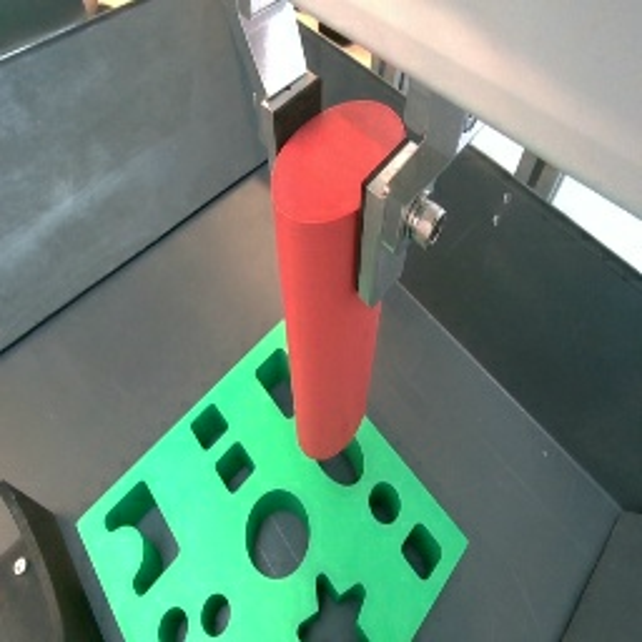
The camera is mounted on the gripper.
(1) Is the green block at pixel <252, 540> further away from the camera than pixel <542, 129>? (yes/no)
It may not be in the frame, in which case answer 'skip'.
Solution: yes
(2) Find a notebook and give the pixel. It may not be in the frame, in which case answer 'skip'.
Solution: skip
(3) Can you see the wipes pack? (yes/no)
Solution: no
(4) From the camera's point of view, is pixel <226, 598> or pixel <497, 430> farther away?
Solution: pixel <497, 430>
